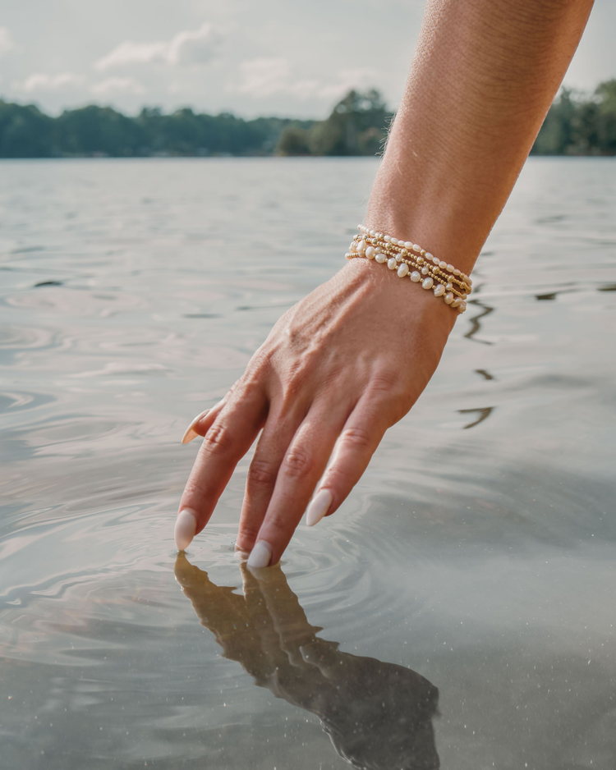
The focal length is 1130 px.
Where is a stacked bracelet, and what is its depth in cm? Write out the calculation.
Pixel: (414, 266)
Edge pixels: (355, 236), (468, 294)
Apparent span = sqrt((468 - 355)^2 + (294 - 236)^2) = 127 px
True span ≈ 6.3 cm
Depth = focal length * true span / apparent span = 1130 * 6.3 / 127 = 56.1 cm
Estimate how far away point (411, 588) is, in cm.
56.6
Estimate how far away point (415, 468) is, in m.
0.73
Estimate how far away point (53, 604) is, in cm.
55.4
